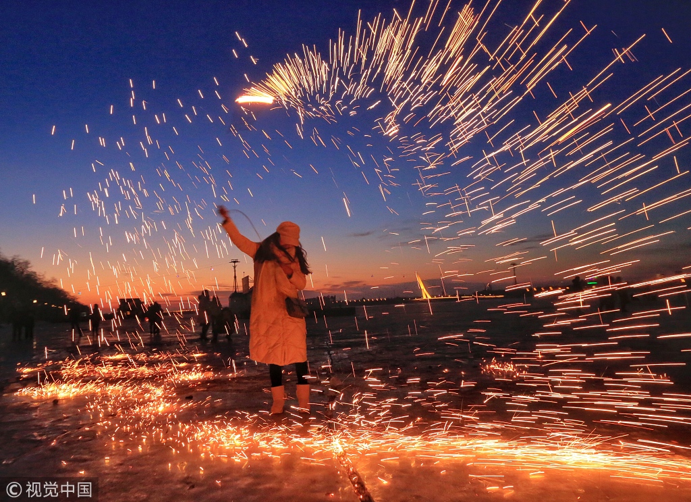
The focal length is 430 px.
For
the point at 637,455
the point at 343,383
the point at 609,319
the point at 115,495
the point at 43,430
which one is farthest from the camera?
the point at 609,319

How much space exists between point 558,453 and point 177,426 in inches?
116

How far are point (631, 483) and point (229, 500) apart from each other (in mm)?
2183

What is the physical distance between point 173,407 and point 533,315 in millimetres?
20666

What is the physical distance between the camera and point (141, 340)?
14570 mm

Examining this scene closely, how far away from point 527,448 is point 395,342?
7.70 meters

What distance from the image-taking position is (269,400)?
14.9ft

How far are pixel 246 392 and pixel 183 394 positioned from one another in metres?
0.75

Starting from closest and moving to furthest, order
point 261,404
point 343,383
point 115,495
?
point 115,495
point 261,404
point 343,383

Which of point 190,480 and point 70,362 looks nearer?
point 190,480

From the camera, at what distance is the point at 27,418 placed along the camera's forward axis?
4102 millimetres

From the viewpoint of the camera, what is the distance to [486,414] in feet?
12.6

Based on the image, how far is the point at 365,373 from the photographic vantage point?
615cm

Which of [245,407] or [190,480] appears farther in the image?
[245,407]

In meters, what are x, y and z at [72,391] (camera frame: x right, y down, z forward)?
(-3.45, 1.77, 5.46)

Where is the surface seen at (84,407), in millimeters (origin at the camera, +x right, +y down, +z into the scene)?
(-2748, 1638, 4547)

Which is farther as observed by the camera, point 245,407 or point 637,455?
point 245,407

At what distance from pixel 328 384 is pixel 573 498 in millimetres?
3579

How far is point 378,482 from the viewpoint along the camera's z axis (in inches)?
96.3

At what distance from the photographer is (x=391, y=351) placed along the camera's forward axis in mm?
8734

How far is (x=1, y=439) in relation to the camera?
3.41 meters

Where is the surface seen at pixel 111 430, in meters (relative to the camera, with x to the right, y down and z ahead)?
(-1.97, 1.50, 3.63)

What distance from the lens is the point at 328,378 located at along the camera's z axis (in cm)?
595
